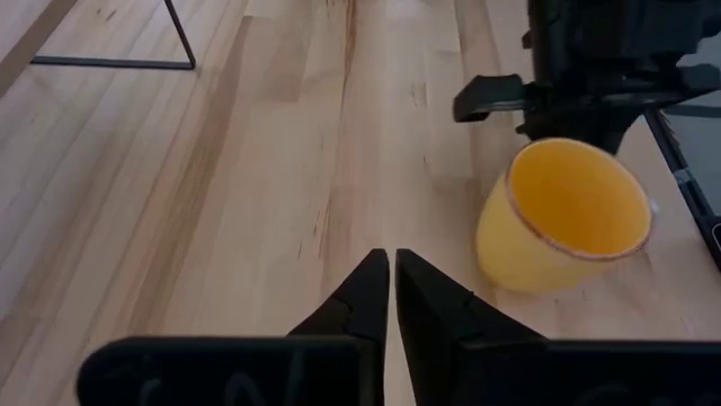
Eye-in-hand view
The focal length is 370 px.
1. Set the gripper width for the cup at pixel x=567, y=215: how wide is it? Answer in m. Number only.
0.115
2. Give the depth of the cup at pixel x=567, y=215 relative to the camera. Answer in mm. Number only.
255
